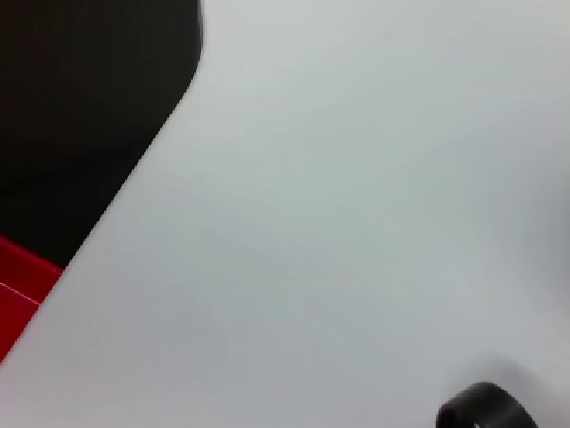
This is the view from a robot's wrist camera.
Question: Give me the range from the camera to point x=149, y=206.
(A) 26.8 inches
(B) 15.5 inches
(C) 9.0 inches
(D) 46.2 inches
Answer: (C) 9.0 inches

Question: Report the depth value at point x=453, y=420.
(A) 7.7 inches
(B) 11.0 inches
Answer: (A) 7.7 inches

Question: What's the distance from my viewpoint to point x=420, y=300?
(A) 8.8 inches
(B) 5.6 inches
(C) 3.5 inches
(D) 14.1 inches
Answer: (A) 8.8 inches

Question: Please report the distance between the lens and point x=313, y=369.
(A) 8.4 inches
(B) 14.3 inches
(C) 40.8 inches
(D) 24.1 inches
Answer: (A) 8.4 inches

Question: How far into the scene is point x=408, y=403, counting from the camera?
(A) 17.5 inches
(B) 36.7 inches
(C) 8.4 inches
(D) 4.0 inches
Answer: (C) 8.4 inches

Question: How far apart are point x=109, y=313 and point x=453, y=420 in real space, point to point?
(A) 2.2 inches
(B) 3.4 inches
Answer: (B) 3.4 inches

